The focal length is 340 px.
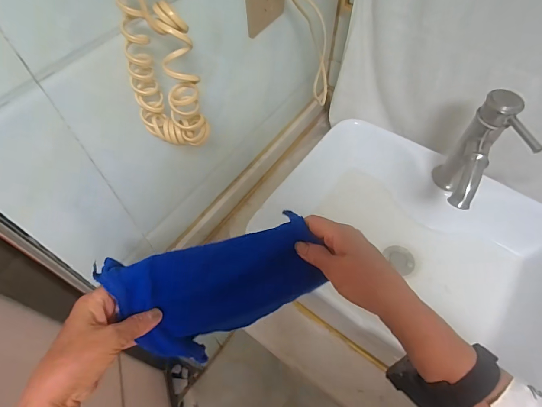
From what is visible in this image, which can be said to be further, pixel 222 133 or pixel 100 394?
pixel 100 394

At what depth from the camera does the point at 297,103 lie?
76.6cm

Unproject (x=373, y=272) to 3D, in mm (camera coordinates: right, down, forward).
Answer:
(95, 65, 315)

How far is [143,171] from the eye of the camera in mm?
465

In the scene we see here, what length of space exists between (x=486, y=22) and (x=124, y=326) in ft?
2.130

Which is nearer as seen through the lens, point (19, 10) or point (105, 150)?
point (19, 10)

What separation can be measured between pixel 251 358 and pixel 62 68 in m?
1.182

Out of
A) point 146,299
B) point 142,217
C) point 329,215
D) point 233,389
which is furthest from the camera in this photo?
point 233,389

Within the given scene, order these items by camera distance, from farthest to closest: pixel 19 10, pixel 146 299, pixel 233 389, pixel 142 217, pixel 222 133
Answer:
pixel 233 389, pixel 222 133, pixel 142 217, pixel 146 299, pixel 19 10

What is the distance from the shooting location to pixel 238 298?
41.3 cm

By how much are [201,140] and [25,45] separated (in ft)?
0.553

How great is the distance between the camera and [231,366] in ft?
4.117

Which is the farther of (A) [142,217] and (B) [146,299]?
(A) [142,217]

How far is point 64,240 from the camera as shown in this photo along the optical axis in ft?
1.328

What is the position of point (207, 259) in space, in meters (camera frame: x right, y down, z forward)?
(-0.074, 0.064, 0.390)

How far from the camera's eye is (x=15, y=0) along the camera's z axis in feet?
0.846

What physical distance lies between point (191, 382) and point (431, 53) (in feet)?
4.142

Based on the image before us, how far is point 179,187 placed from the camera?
21.80 inches

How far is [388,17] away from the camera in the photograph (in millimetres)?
607

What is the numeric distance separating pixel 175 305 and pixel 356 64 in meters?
0.588

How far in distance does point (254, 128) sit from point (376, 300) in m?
0.445

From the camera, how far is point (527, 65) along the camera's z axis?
0.519m

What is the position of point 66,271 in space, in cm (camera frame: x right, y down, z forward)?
(-26.2, 8.7, 43.3)
